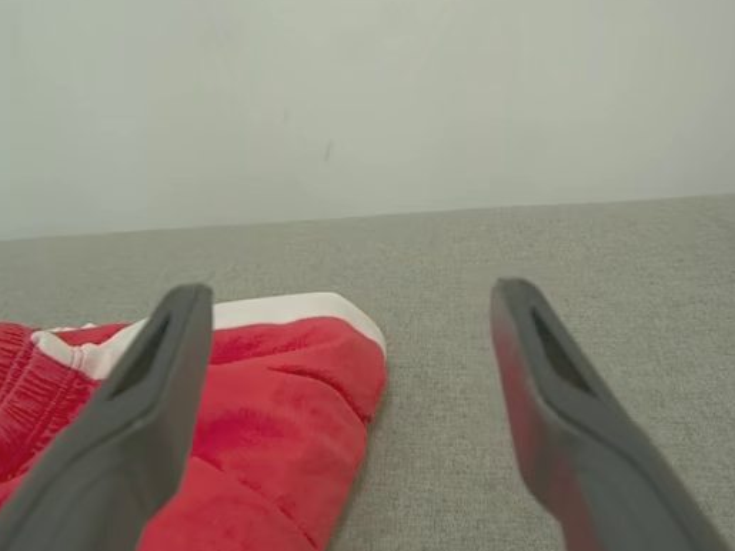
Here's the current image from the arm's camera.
**Question:** Report the depth value at the surface at (585, 40). Give it in inches. Round it.
**Answer:** ~22 inches

**Question:** i need the depth for the surface at (176, 239)
Give it in inches. Round it.
**Answer:** ~19 inches

**Question:** Check whether the distance from the camera to the surface at (730, 460) is below 20 inches. (Y/N)
**Answer:** Y

**Question:** Tell me the distance between the surface at (434, 200) and the surface at (585, 40). Give it in inches. Round it.
**Answer:** ~7 inches

**Question:** Distance of the surface at (42, 377) from the lens, in inches? Round it.
**Answer:** ~10 inches

**Question:** depth from camera for the surface at (698, 230)
Give it in inches. Round it.
**Answer:** ~16 inches

**Question:** How far from the camera would you say the surface at (434, 200) is, in inches? Round it.
**Answer:** ~25 inches

